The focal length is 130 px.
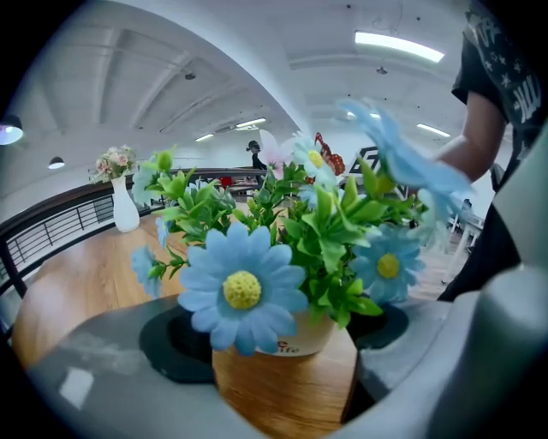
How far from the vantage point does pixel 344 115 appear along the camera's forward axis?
315.4 centimetres

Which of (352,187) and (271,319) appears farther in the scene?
(352,187)

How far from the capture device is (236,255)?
73mm

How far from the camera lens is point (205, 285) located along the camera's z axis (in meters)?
0.067

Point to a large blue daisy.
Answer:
(241, 287)

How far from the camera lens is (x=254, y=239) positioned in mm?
76

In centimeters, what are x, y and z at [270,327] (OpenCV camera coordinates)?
(-0.4, 6.1, 6.2)

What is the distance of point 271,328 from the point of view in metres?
0.062

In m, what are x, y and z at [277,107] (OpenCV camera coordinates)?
(0.008, -1.952, 1.770)

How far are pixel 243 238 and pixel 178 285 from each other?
188 millimetres

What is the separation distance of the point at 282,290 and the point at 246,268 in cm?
2.5

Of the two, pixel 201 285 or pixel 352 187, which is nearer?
pixel 201 285

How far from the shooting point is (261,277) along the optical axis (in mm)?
72

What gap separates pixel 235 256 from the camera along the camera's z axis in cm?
7.3

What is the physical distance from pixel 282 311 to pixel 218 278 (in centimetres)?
4.2

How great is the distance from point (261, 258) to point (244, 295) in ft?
0.078

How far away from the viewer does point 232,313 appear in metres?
0.065
